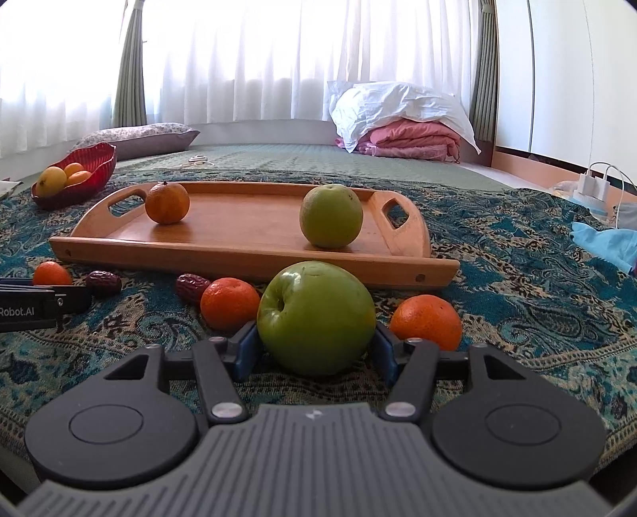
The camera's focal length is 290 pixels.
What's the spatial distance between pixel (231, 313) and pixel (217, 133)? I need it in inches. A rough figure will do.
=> My estimate is 70 inches.
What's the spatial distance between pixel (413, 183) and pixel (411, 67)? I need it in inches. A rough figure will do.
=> My estimate is 51 inches.
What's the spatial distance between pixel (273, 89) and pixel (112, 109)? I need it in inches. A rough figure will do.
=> My estimate is 40 inches.
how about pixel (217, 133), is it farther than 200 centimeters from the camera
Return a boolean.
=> False
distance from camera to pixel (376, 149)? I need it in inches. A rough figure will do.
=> Around 51 inches.
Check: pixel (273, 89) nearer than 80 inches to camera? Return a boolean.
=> True
